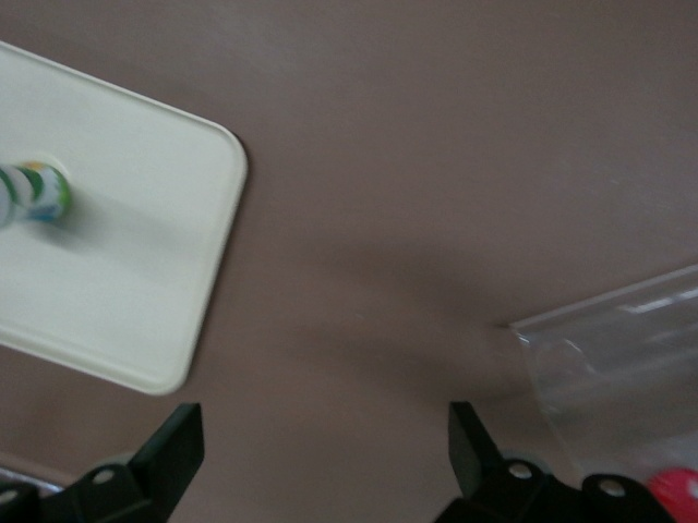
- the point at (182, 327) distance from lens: 40.3 centimetres
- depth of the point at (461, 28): 33.6 centimetres
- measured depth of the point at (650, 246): 37.3 centimetres
